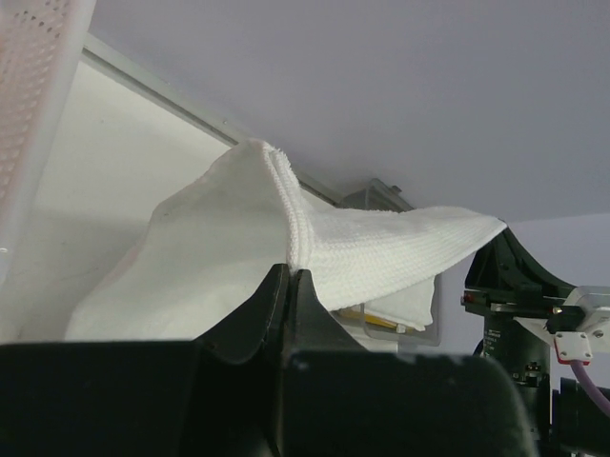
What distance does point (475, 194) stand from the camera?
773 millimetres

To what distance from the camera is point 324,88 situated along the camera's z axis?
0.484m

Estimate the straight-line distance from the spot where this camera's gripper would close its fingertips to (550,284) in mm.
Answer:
295

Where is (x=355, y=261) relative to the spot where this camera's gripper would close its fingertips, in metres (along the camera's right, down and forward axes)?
(0.029, -0.004, 0.024)

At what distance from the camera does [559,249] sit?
2.775 ft

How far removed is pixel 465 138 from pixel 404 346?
62.9cm

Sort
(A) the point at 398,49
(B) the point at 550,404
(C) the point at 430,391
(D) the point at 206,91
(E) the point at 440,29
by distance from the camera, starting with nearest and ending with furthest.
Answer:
(C) the point at 430,391 < (B) the point at 550,404 < (E) the point at 440,29 < (A) the point at 398,49 < (D) the point at 206,91

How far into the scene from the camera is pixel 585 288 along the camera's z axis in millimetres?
278

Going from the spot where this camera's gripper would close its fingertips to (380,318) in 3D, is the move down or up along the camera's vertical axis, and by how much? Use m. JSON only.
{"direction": "down", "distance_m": 0.163}

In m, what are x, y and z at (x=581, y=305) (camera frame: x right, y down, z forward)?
(0.202, 0.053, 0.269)

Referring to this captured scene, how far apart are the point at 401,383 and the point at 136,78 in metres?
0.520

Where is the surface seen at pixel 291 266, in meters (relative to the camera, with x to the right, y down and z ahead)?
(-0.004, 0.012, 0.141)

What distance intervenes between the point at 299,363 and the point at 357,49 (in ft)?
1.445

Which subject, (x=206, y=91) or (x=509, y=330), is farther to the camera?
(x=206, y=91)

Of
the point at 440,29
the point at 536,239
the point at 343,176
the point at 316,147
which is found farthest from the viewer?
the point at 536,239

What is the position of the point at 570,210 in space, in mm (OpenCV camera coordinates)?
(579, -48, 803)

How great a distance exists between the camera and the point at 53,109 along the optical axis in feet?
0.889

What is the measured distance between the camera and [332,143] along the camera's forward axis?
2.042 ft

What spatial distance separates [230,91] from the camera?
511 millimetres

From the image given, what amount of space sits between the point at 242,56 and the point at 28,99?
240 mm

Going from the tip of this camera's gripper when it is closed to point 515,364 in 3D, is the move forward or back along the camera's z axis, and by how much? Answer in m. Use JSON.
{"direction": "forward", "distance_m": 0.191}

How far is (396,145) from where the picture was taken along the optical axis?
23.91 inches

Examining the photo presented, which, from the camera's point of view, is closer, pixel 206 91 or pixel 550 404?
pixel 550 404

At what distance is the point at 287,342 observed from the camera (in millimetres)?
78

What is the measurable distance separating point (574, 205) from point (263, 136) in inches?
25.85

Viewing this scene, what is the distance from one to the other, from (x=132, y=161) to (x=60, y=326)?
0.626 ft

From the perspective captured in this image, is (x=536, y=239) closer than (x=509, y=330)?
No
